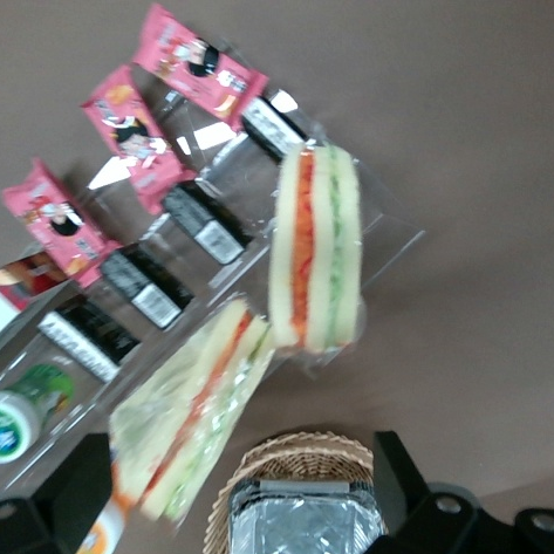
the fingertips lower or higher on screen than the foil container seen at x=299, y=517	Higher.
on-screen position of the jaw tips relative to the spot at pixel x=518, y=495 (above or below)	Above.
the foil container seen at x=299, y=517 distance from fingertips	15.6 in.
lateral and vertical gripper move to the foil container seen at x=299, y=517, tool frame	Right 1.4 in, then down 9.7 in.
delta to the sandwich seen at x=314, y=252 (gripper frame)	Right 1.3 in, then up 2.2 in, then forward 4.8 in.
